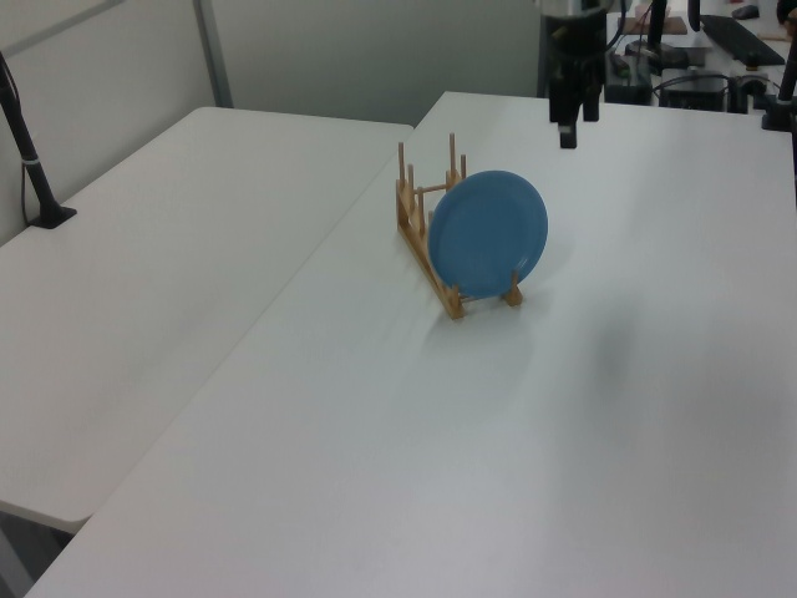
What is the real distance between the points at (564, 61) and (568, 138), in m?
0.10
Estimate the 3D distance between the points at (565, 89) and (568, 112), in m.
0.03
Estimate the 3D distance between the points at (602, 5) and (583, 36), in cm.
4.1
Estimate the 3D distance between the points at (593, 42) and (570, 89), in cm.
6.2
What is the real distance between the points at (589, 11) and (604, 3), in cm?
2.3
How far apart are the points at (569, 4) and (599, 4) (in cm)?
3.7
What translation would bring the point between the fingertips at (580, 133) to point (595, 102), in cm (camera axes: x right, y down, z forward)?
2.3, -4.6, 0.9
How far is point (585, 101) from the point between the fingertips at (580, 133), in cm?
5.3
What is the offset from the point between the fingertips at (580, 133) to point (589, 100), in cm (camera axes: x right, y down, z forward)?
1.5, -5.0, 1.2
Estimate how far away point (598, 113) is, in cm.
107.2
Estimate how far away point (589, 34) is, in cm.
94.3
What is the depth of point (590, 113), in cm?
107.7
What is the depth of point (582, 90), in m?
0.98
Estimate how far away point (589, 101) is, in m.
1.07
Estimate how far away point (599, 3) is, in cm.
92.0
